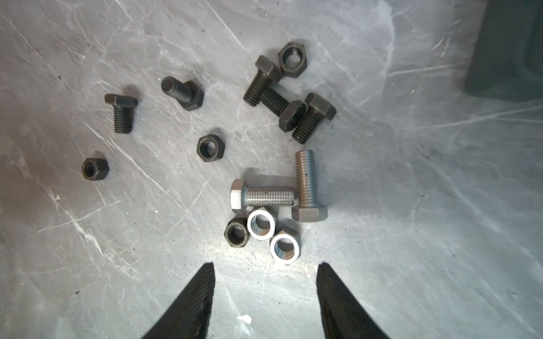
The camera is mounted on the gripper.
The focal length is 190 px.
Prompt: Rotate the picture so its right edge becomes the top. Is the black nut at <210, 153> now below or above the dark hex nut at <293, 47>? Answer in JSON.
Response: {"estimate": "below"}

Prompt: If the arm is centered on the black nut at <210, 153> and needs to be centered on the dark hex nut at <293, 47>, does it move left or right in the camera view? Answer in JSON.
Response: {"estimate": "right"}

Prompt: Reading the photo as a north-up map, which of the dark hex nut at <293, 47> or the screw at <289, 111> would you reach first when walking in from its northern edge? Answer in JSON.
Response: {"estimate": "the dark hex nut"}

